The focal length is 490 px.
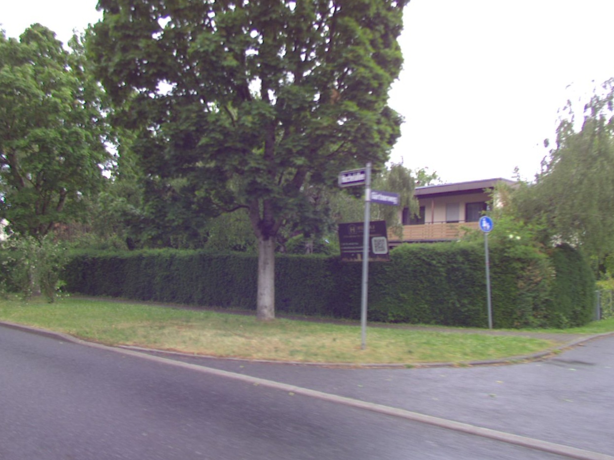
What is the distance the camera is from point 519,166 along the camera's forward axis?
19.6 metres

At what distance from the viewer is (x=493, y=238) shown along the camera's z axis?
16245 mm

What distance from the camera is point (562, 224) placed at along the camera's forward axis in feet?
51.1

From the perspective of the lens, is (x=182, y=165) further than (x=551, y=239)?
No

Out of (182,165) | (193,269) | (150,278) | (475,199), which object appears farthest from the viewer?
(475,199)

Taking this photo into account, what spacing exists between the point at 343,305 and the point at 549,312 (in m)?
6.60

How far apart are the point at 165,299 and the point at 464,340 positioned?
1474 cm

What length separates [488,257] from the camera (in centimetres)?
1491

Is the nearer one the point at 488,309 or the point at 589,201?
the point at 488,309

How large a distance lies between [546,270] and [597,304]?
22.1 feet

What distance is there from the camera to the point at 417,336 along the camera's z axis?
1094cm

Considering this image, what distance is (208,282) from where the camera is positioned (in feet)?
64.3

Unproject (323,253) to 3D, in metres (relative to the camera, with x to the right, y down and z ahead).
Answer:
(0.66, 0.94, 20.45)

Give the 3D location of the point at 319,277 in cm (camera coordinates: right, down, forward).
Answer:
(38, 153, 1620)

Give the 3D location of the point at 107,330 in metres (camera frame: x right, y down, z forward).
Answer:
(-4.35, 2.13, 10.51)

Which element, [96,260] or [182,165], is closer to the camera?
[182,165]

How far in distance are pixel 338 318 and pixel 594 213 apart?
27.9 ft

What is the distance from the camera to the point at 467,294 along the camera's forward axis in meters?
14.7

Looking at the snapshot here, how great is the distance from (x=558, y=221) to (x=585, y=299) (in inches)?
215

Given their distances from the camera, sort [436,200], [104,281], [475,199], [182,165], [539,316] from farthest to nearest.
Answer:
[436,200] → [475,199] → [104,281] → [539,316] → [182,165]

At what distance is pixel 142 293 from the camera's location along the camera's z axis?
2241 centimetres

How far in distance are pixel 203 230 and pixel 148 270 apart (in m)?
12.8

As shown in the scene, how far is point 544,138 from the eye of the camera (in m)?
17.5
